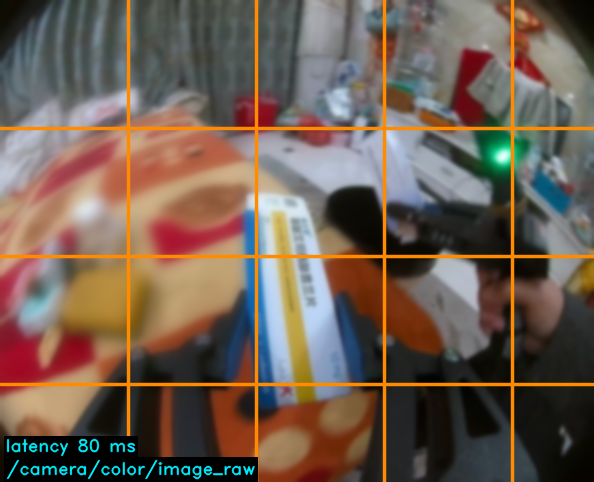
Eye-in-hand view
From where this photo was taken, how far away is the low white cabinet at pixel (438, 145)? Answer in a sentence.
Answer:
The camera is 128.9 centimetres from the low white cabinet at pixel (438, 145).
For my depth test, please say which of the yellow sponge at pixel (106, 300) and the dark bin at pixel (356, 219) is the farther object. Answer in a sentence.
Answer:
The farther one is the dark bin.
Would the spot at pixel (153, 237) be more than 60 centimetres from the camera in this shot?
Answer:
nope
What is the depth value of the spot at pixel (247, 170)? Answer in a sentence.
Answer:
I'd say 38.4 centimetres.
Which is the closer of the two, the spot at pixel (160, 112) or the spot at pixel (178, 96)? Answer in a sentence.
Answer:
Pretty sure it's the spot at pixel (160, 112).
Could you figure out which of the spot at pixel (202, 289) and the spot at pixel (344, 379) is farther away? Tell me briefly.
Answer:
The spot at pixel (202, 289), I'd say.
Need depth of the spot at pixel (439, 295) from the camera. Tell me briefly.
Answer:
About 80.2 centimetres from the camera.
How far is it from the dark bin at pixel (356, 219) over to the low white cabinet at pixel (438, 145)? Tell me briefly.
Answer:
Looks like 143.4 centimetres.
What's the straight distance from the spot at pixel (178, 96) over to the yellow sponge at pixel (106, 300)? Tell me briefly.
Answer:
Just about 148.7 centimetres.
